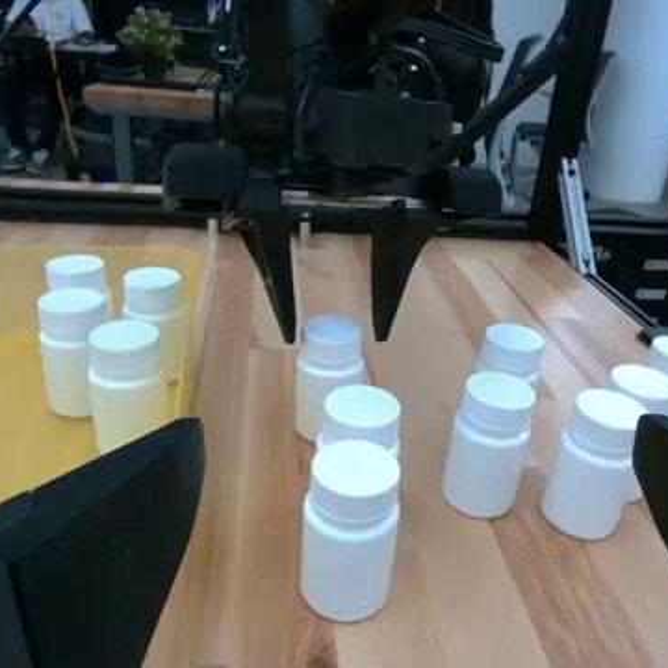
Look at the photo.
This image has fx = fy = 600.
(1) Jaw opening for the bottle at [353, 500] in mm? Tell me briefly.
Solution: Roughly 38mm.
